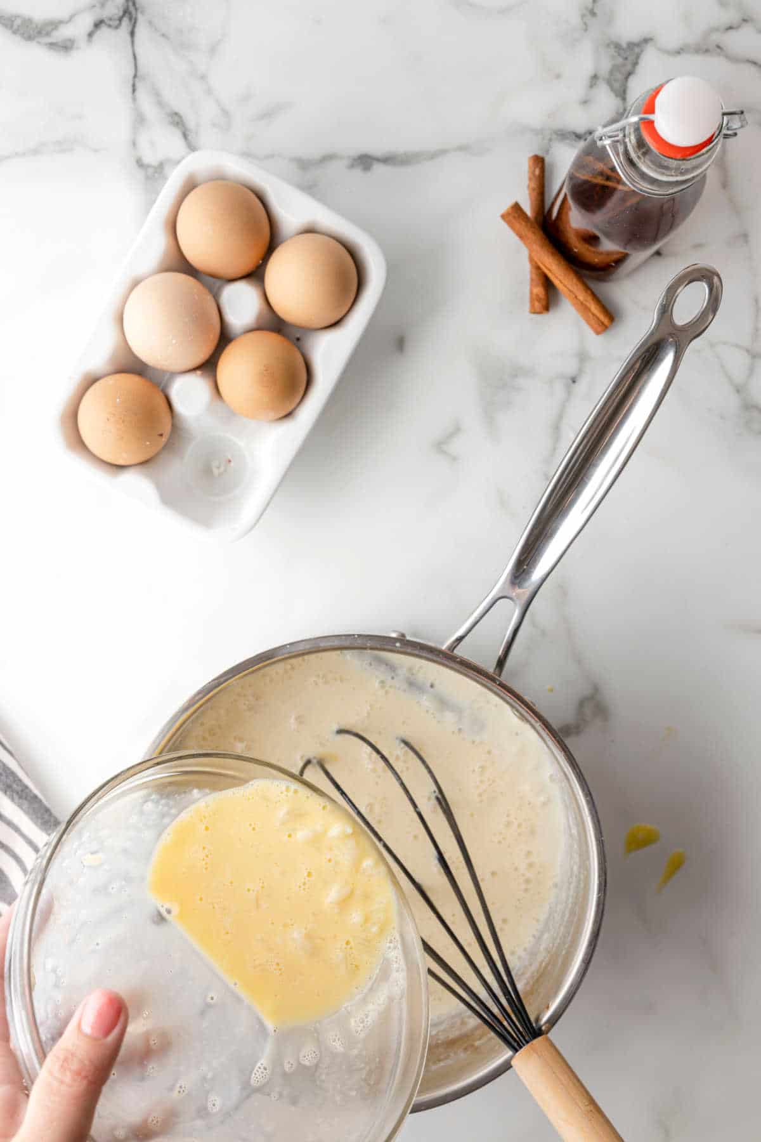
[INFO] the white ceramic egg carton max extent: 6.3 inches
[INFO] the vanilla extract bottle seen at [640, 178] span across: 2.1 inches
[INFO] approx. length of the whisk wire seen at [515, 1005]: 5.8 inches
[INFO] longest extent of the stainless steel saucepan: 14.6 inches
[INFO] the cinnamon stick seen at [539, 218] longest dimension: 2.9 inches
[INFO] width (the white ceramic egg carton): 4.3 inches
